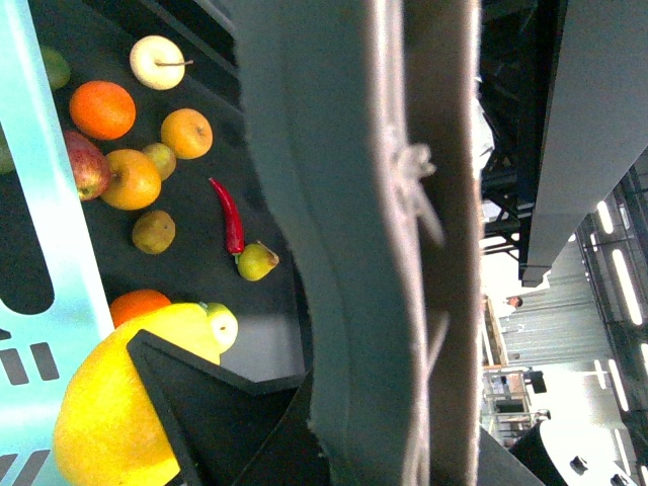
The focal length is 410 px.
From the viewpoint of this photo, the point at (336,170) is 5.3 centimeters away.
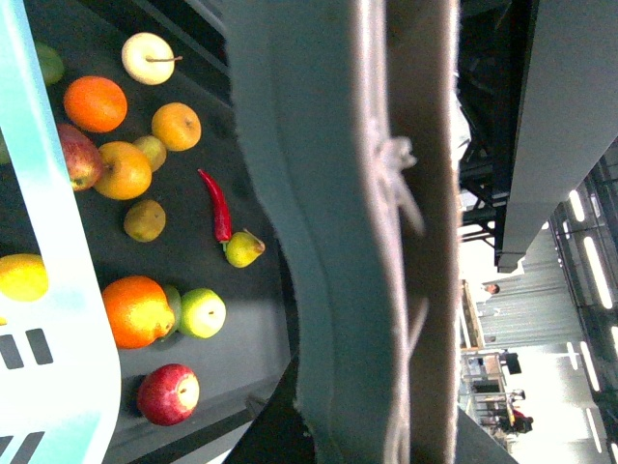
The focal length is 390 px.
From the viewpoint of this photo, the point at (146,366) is 54.9 centimeters away.
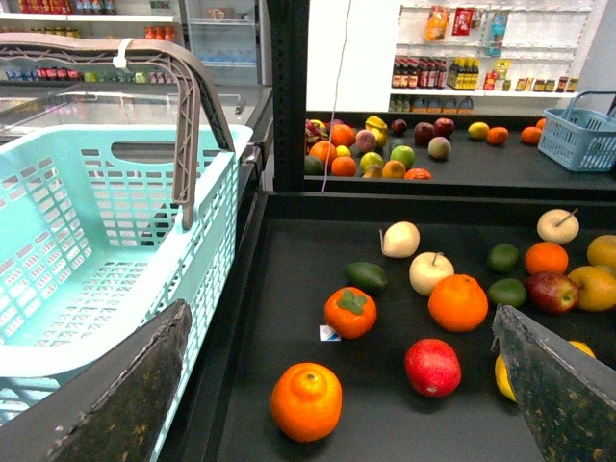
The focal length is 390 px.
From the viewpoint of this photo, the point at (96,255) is 55.0 centimeters away.
